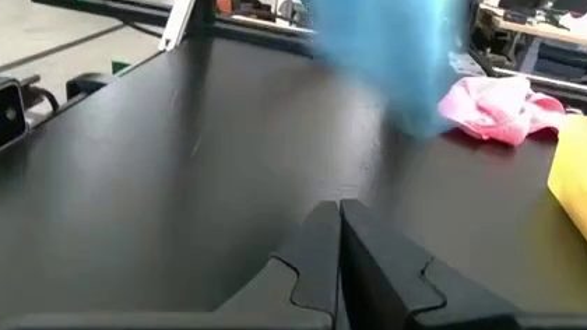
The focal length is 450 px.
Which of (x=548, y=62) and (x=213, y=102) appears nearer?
(x=213, y=102)

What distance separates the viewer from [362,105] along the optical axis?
518 mm

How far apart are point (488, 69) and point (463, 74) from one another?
46 millimetres

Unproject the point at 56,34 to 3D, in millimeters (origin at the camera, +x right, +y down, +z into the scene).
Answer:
(-1572, -868, 2933)

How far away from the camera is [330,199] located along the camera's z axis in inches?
13.48

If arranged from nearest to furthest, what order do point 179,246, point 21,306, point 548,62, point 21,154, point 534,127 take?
point 21,306 → point 179,246 → point 21,154 → point 534,127 → point 548,62

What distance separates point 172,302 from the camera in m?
0.23

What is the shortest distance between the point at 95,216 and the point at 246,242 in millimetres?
95

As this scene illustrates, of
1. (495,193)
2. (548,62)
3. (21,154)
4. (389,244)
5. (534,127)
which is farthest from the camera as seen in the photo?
(548,62)

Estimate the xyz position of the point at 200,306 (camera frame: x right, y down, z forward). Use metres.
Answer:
(-0.048, 0.073, 0.237)

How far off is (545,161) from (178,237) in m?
0.39

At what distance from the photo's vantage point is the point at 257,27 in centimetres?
68.3

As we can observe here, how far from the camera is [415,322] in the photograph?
0.190ft

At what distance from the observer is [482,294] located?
0.207 feet

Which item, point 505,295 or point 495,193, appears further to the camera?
point 495,193

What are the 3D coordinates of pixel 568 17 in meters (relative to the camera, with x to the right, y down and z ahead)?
(1.254, -0.674, 2.021)

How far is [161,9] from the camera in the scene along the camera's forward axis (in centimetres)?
70.2

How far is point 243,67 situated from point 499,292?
396 mm

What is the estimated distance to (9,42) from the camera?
8.775 ft

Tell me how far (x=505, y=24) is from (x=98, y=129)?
1962mm

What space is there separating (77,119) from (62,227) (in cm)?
14.5

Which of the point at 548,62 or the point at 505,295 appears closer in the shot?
the point at 505,295

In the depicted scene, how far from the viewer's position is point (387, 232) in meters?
0.09
